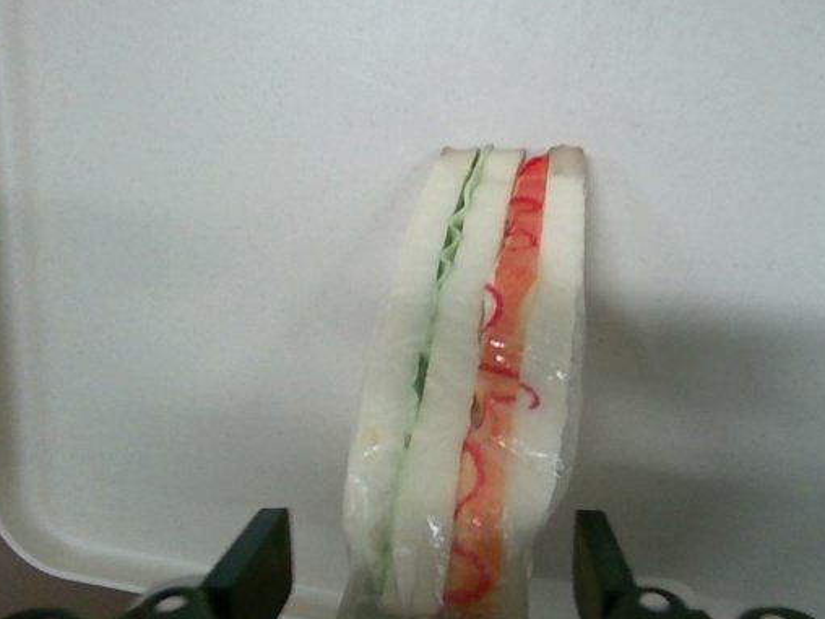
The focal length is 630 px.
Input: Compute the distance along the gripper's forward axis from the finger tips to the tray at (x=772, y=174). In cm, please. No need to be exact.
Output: Around 5 centimetres.
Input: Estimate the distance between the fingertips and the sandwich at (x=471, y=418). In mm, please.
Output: Around 39 millimetres.
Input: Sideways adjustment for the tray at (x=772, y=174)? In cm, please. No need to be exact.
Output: Right 10 centimetres.
